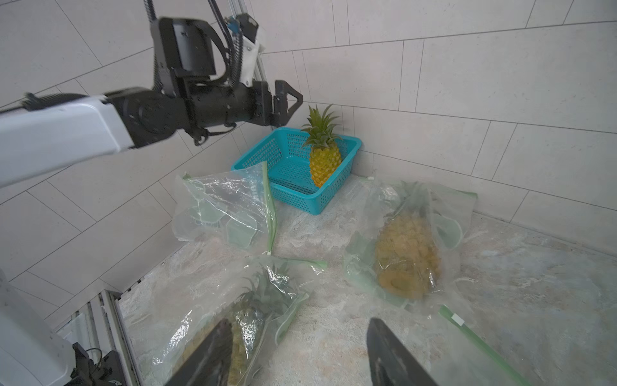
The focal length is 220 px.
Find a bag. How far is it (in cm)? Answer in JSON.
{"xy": [401, 251], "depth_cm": 36.4}
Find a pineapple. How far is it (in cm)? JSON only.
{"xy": [324, 160], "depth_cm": 59.5}
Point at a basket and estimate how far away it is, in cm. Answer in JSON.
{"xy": [279, 149], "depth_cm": 81.4}
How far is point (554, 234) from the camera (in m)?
0.438
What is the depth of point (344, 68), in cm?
51.2
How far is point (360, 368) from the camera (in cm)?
36.5
